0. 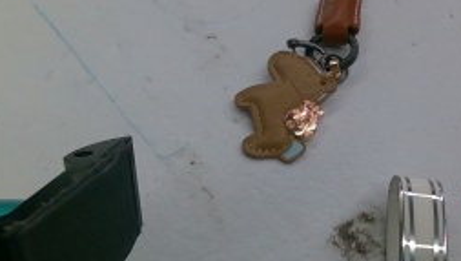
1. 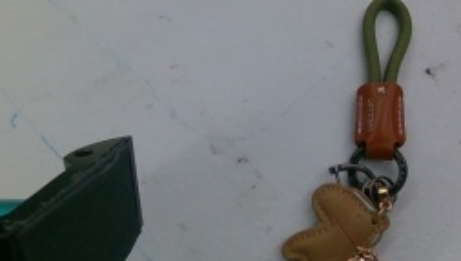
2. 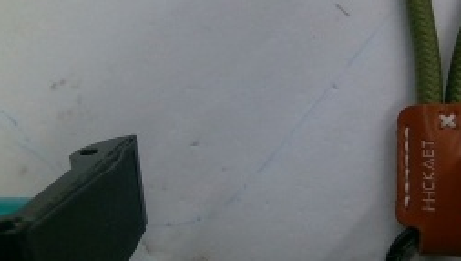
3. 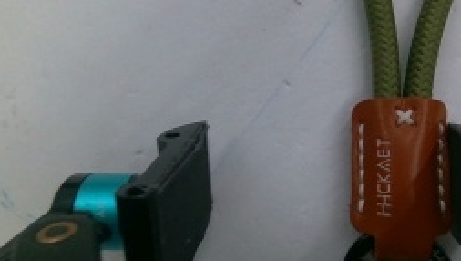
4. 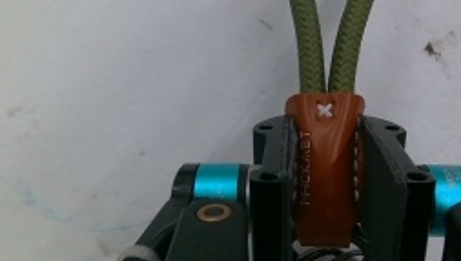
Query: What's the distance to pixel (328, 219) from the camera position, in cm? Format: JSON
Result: {"value_cm": 8.9}
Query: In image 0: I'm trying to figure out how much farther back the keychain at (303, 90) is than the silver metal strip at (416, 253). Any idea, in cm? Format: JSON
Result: {"value_cm": 5.4}
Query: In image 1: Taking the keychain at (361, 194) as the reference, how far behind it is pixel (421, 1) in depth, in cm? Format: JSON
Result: {"value_cm": 5.7}
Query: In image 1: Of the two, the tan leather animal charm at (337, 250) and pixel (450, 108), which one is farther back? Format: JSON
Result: {"value": "pixel (450, 108)"}
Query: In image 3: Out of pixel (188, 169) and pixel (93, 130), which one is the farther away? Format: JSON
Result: {"value": "pixel (93, 130)"}
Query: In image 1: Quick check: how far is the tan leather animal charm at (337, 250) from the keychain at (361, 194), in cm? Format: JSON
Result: {"value_cm": 2.7}
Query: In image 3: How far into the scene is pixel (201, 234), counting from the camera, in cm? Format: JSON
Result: {"value_cm": 8.8}
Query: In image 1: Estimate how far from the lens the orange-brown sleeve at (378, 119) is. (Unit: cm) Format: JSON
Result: {"value_cm": 18.1}
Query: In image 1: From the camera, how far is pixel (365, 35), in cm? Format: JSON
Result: {"value_cm": 21.2}
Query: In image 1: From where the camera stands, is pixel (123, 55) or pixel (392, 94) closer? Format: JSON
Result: {"value": "pixel (392, 94)"}
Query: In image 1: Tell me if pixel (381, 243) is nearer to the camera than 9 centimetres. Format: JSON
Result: {"value": false}
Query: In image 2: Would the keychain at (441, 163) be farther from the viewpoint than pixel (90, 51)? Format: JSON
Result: {"value": false}
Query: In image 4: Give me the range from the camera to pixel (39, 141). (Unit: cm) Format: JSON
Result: {"value_cm": 13.5}
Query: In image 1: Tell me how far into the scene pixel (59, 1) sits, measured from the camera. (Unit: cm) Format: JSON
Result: {"value_cm": 24.5}
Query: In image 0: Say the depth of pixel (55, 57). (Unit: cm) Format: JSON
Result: {"value_cm": 20.9}
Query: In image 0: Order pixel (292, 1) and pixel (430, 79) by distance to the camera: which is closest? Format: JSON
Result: {"value": "pixel (430, 79)"}
